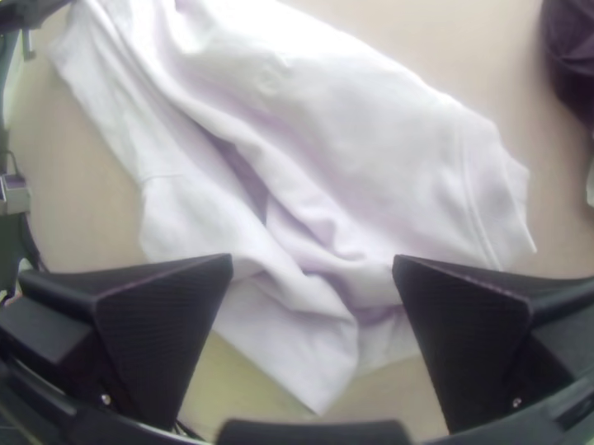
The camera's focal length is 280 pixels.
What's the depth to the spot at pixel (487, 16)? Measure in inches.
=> The range from the camera to the spot at pixel (487, 16) is 4.4 inches.
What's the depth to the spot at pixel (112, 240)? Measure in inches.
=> The range from the camera to the spot at pixel (112, 240) is 10.4 inches.
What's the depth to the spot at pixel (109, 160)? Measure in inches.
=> The range from the camera to the spot at pixel (109, 160) is 9.6 inches.
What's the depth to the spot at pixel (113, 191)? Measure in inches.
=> The range from the camera to the spot at pixel (113, 191) is 9.8 inches.
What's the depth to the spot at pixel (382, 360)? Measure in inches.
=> The range from the camera to the spot at pixel (382, 360) is 7.2 inches.
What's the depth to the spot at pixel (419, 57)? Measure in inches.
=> The range from the camera to the spot at pixel (419, 57) is 5.3 inches.
